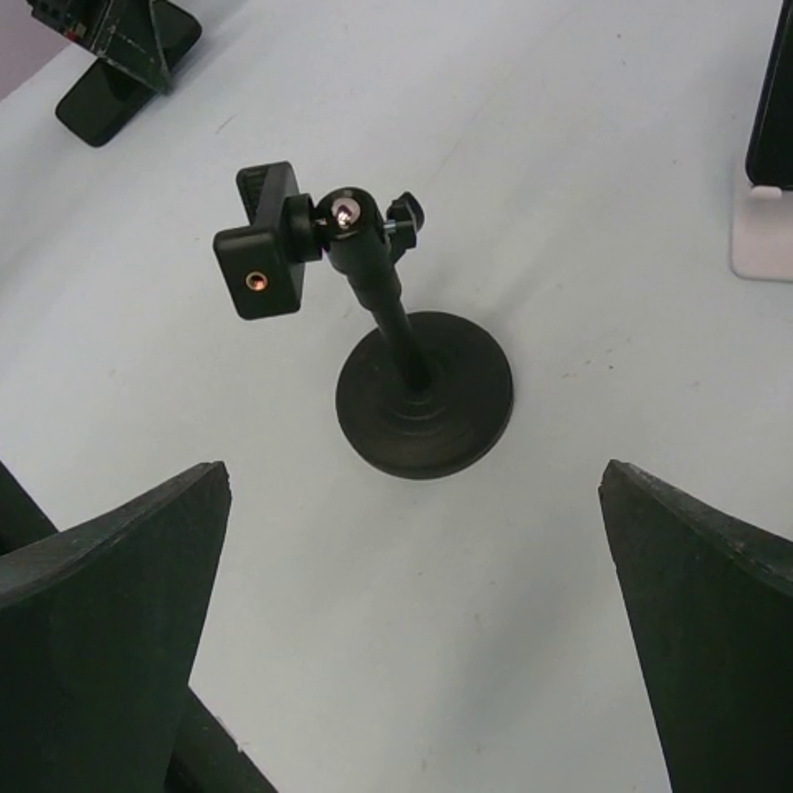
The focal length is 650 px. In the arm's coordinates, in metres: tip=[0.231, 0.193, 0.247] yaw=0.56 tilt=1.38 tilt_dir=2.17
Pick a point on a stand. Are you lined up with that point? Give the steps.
Stand: at (423, 400)
Where the gripper would land, going straight down: (497, 629)
Offset right in the image ~ -0.036 m
Offset up in the image ~ 0.130 m
Image right, in the arm's axes = (cos(yaw), sin(yaw)) = (cos(0.56), sin(0.56)) = (0.847, 0.531)
Image up, in the arm's axes = (-sin(yaw), cos(yaw)) = (-0.531, 0.847)
Move = offset right * image right + offset up * image up = -0.036 * (0.847, 0.531) + 0.130 * (-0.531, 0.847) = (-0.100, 0.091) m
Target = tip + move = (0.231, 0.193) + (-0.100, 0.091) = (0.131, 0.284) m
Length of the move = sqrt((-0.100)**2 + 0.091**2) = 0.135 m
Lined up (within 0.02 m)? 0.135 >= 0.02, so no
